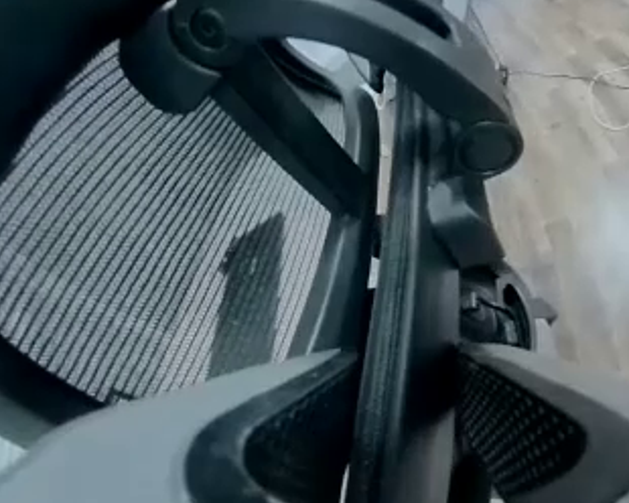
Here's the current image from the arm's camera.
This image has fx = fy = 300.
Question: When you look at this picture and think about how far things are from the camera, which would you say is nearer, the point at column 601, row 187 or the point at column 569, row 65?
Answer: The point at column 601, row 187.

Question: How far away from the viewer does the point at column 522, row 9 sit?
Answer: 153.8 centimetres.

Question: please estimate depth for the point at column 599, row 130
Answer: 86.2 centimetres.

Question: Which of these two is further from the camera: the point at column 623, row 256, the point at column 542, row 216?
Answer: The point at column 542, row 216.

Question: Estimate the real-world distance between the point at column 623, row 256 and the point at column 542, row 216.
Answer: 35.3 centimetres.

